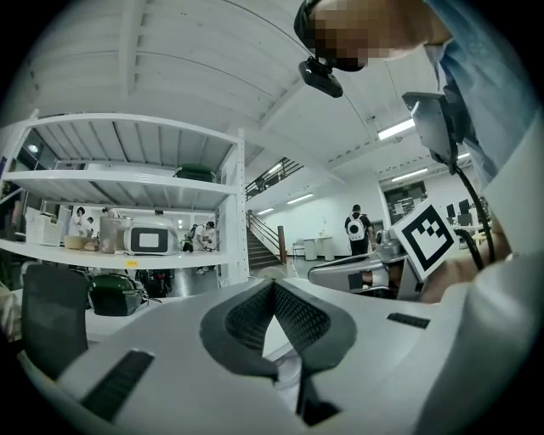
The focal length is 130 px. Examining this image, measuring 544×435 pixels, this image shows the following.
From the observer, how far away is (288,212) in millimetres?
5027

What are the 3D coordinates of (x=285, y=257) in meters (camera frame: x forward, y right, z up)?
(3.945, 0.416, -1.255)

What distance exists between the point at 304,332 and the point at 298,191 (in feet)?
16.059

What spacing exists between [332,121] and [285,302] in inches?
98.85

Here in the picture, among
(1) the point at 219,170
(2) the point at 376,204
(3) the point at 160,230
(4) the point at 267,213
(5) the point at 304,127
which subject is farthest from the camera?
(4) the point at 267,213

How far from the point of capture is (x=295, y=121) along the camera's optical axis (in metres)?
1.739

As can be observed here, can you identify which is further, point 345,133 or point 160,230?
point 345,133

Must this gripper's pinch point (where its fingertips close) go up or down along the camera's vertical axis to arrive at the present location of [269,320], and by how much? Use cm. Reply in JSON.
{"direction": "down", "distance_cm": 3.7}

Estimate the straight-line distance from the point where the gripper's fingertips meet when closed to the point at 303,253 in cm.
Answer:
473.0

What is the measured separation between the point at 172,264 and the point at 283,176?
4340 mm

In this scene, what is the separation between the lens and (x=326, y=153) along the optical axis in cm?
252.8

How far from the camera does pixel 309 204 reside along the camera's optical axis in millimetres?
4446

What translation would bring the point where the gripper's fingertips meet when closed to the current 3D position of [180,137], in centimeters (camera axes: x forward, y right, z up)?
(61.2, -67.0, 63.7)

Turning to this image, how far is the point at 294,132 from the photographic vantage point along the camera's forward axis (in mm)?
1970

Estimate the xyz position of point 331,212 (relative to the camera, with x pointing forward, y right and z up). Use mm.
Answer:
(3861, 1909, 151)

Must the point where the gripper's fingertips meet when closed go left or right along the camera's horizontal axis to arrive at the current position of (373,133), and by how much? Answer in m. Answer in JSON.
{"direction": "right", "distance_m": 1.894}

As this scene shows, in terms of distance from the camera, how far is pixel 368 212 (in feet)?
10.148

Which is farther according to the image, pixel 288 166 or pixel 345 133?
pixel 288 166

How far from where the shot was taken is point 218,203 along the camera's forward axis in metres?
1.029

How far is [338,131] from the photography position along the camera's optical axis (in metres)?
1.898

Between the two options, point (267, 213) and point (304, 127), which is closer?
point (304, 127)

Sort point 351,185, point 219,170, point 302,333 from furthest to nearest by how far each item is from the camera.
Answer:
point 351,185 > point 219,170 > point 302,333

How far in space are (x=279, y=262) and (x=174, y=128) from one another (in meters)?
3.983

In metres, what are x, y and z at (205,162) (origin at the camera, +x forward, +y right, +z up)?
(1.079, -0.631, 0.521)

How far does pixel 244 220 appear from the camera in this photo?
786 mm

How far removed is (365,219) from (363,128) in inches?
65.57

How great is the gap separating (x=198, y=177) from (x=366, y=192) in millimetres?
4003
